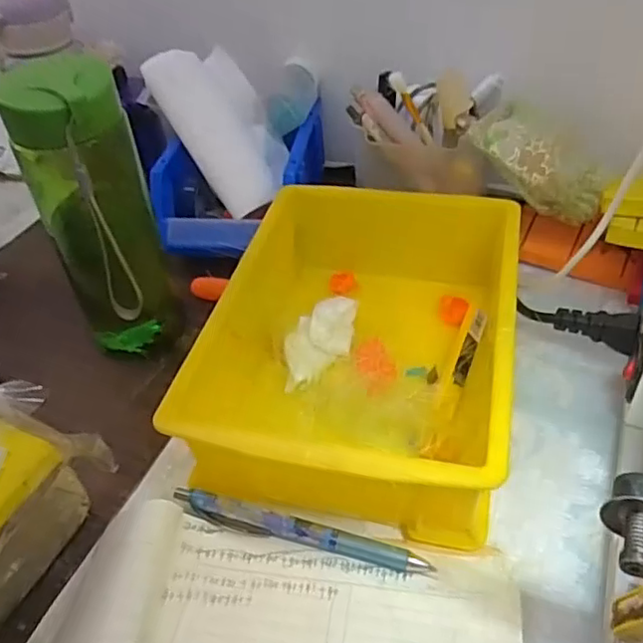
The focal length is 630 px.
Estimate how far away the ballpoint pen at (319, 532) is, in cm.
34.1
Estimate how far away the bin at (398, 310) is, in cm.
40.5
